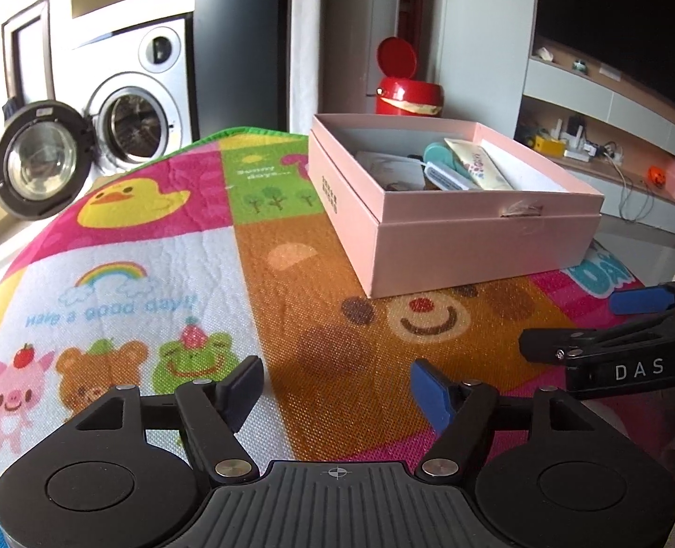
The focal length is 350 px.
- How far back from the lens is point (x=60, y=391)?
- ~0.134 m
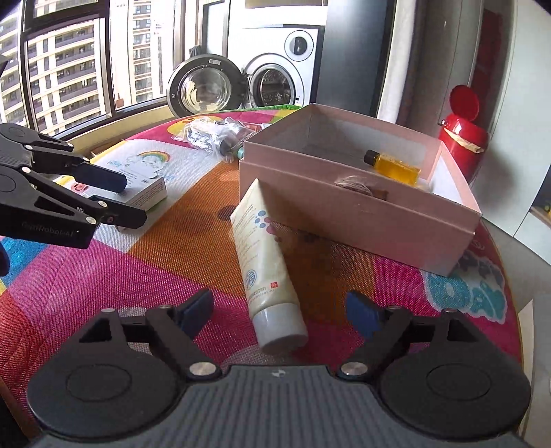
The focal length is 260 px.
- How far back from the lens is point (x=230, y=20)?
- ~1.312 m
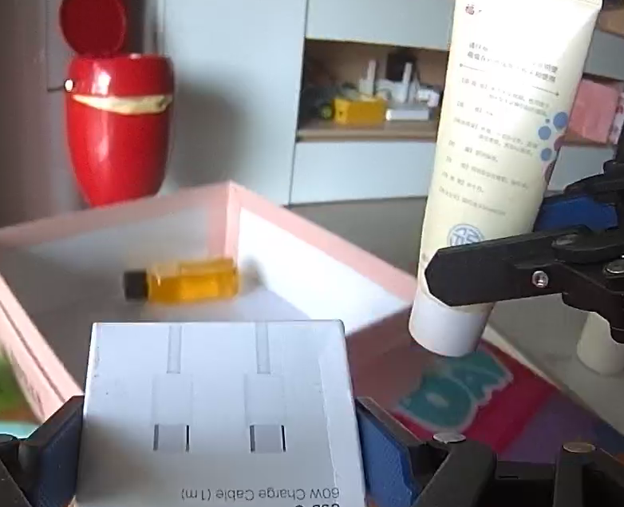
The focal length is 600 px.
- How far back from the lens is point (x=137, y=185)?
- ~1.316 m
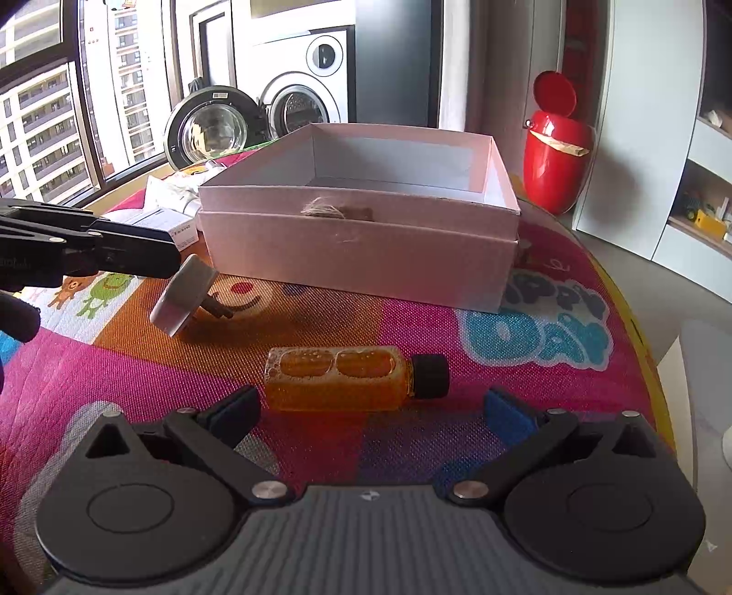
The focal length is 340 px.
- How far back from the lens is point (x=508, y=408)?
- ~0.108 m
